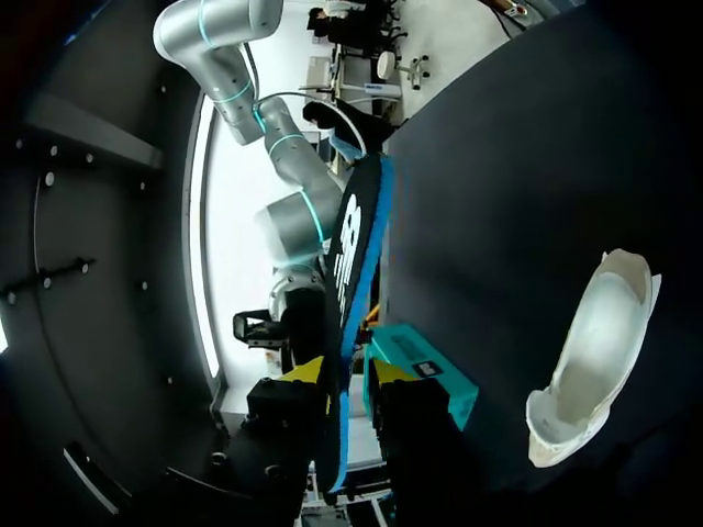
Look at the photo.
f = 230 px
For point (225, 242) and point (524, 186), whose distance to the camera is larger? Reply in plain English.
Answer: In terms of distance to the camera, between point (225, 242) and point (524, 186) the larger belongs to point (225, 242).
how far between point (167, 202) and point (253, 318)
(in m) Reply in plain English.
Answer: The actual distance between point (167, 202) and point (253, 318) is close to 2.00 m.
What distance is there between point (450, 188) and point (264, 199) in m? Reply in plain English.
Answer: Point (264, 199) lies at a distance from point (450, 188) of about 2.83 m.
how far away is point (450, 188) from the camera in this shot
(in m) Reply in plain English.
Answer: The depth at point (450, 188) is 0.47 m.
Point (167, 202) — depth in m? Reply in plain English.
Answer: The camera sees point (167, 202) at a depth of 2.31 m.
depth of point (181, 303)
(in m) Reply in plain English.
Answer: In this image, the depth of point (181, 303) is roughly 2.58 m.
